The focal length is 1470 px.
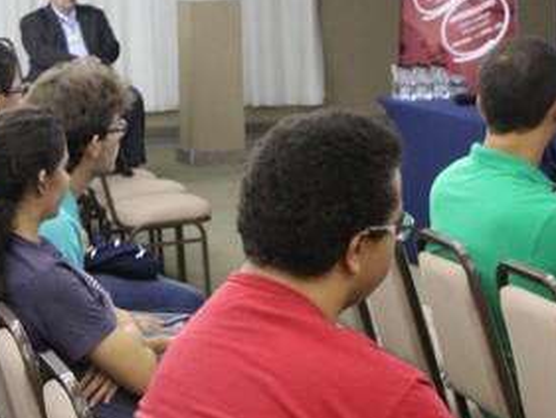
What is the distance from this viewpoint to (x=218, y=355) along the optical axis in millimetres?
1942

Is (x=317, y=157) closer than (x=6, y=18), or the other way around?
(x=317, y=157)

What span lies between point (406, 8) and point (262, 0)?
307 cm

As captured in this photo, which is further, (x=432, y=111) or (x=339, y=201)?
(x=432, y=111)

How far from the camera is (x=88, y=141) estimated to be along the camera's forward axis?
3.80 m

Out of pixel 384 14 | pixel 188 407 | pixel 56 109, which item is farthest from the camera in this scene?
pixel 384 14

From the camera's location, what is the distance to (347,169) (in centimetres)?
204

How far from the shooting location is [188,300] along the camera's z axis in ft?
14.3

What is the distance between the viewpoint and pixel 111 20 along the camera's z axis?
34.5ft

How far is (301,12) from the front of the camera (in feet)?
35.9

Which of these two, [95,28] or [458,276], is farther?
[95,28]

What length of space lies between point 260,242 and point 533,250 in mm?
1252

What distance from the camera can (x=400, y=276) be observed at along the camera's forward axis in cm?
330

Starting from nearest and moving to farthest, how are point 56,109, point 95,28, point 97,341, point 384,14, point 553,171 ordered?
point 97,341 < point 56,109 < point 553,171 < point 95,28 < point 384,14

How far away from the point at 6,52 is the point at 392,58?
711cm

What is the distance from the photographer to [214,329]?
1980 millimetres

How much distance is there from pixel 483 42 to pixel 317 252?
19.2 ft

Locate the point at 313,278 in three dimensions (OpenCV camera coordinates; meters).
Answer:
(0.05, 0.09, 2.03)

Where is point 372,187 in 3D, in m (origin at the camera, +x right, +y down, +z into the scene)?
(0.13, -0.03, 2.04)

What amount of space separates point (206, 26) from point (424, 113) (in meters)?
3.50

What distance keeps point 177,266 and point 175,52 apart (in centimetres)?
436

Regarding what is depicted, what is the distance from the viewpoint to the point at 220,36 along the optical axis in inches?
385

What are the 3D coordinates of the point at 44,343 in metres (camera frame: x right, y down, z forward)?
(-0.47, 0.27, 2.98)
